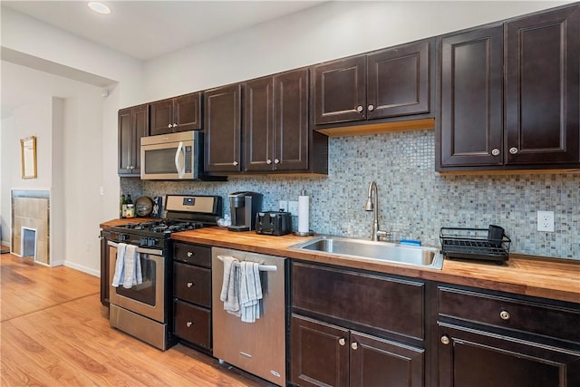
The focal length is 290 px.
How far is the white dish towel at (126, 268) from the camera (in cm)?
243.8
